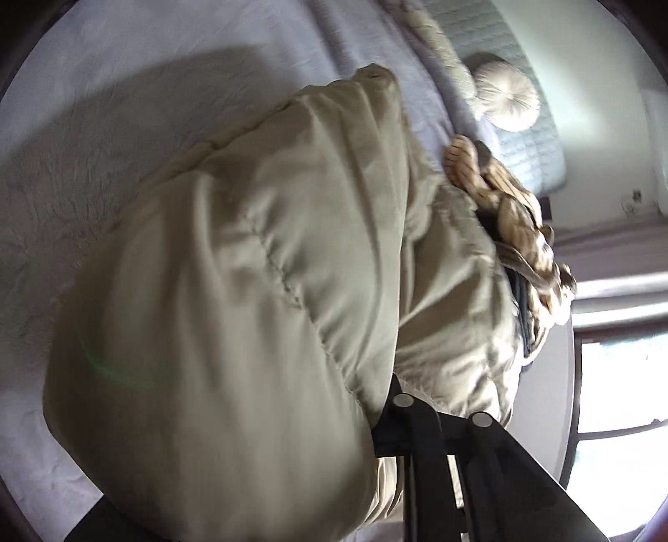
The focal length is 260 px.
- camera range to the striped beige garment seen at <509, 208>: 40cm
- the quilted headboard seen at <530, 141> depth (from camera): 96cm
- camera range to the round cream cushion seen at <507, 96>: 78cm
- viewer distance to point <516, 265>: 37cm
- distance camera to point <253, 91>: 14cm
